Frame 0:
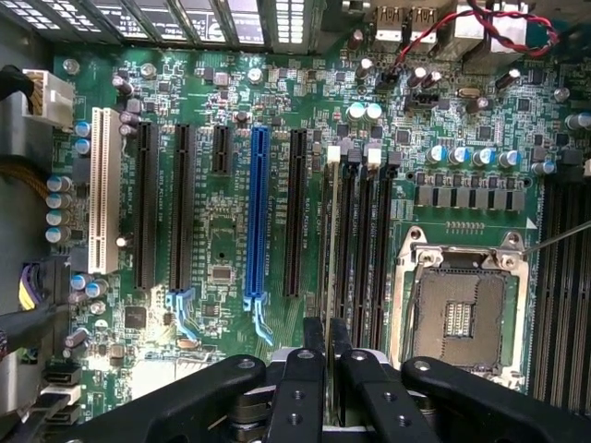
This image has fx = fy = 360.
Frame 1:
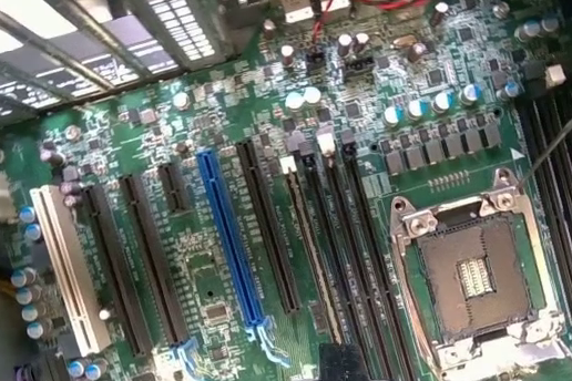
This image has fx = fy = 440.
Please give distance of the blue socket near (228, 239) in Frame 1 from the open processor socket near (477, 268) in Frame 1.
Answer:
The straight-line distance between the blue socket near (228, 239) in Frame 1 and the open processor socket near (477, 268) in Frame 1 is 12.8 cm.
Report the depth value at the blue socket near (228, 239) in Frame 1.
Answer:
The distance between the lens and the blue socket near (228, 239) in Frame 1 is 21.5 cm.
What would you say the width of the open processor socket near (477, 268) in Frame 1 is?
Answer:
The width of the open processor socket near (477, 268) in Frame 1 is 7.6 cm.
